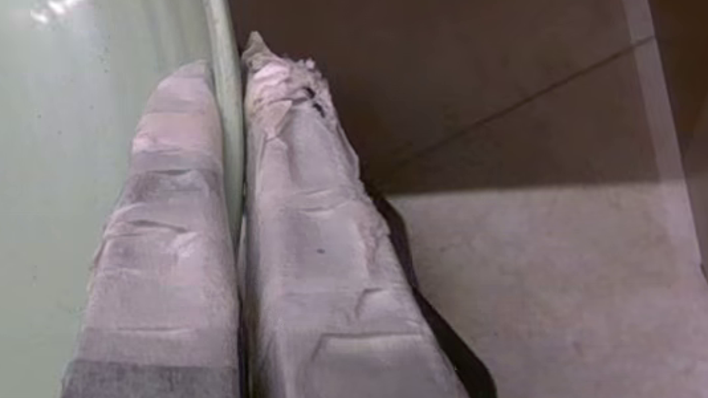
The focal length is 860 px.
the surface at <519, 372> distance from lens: 76 cm
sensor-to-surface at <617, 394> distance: 75 cm
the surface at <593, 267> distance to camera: 74 cm
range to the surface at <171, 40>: 15 cm
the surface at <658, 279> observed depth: 74 cm
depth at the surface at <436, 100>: 76 cm
